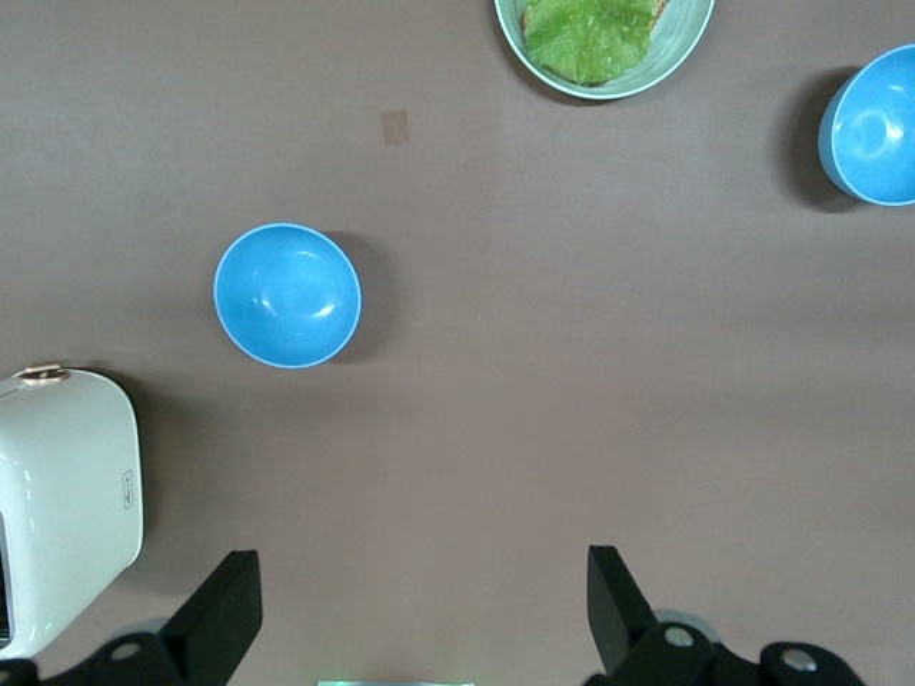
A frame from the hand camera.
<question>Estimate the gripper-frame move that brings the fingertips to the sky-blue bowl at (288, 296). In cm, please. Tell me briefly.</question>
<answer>Roughly 16.4 centimetres left, 8.0 centimetres up and 39.7 centimetres forward.</answer>
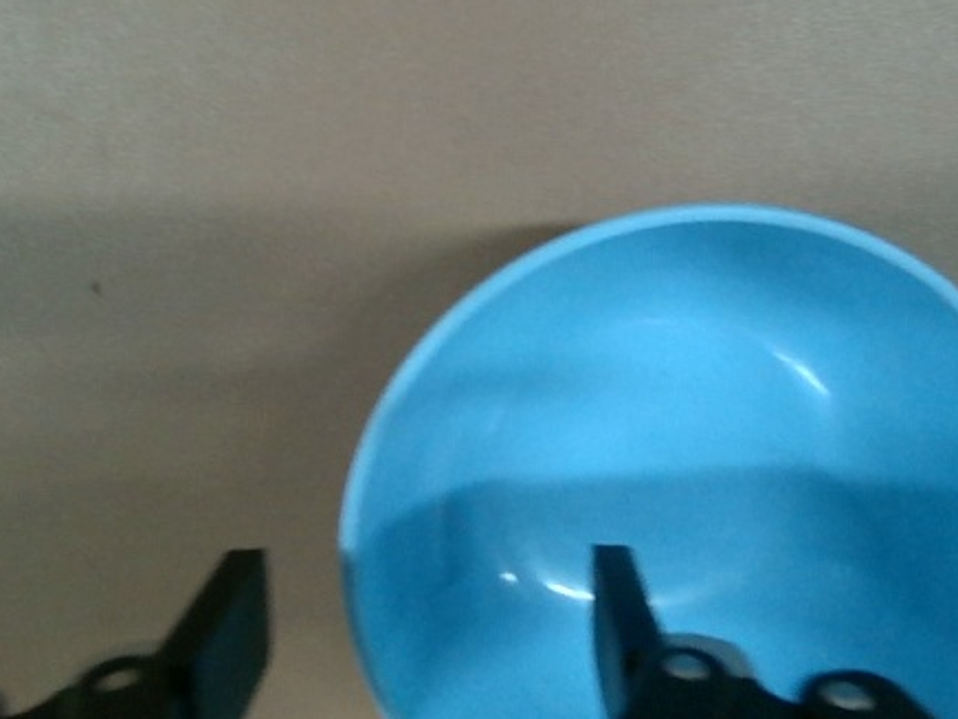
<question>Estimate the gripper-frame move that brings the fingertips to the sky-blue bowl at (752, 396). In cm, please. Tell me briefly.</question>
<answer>Roughly 7.2 centimetres right, 2.9 centimetres up and 3.3 centimetres forward.</answer>
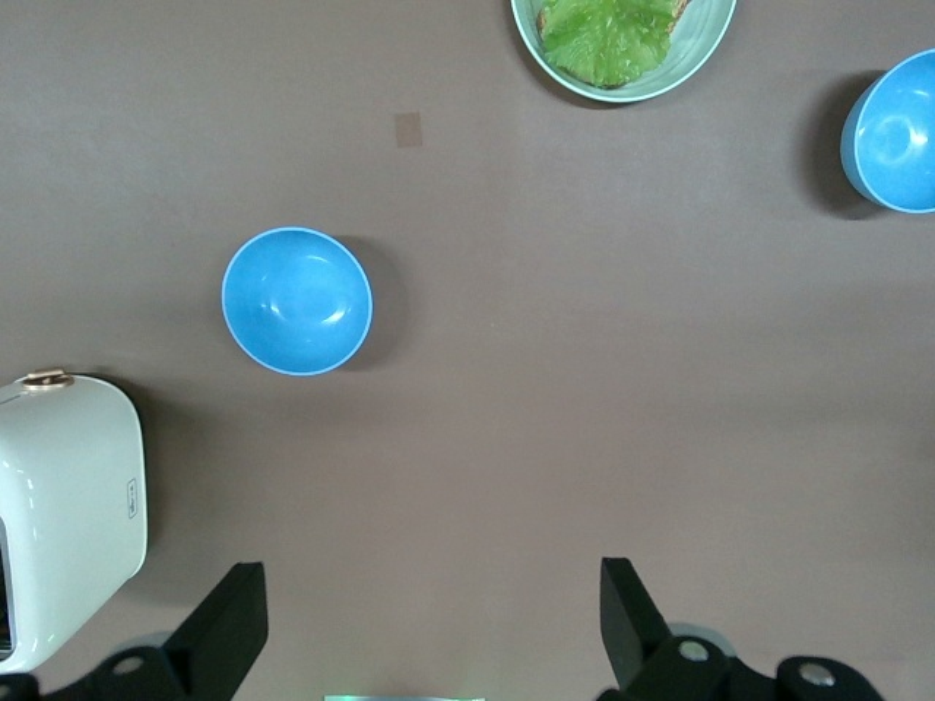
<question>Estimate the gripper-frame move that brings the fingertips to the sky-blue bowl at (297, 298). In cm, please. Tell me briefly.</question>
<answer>Roughly 16.1 centimetres left, 8.5 centimetres up and 39.5 centimetres forward.</answer>
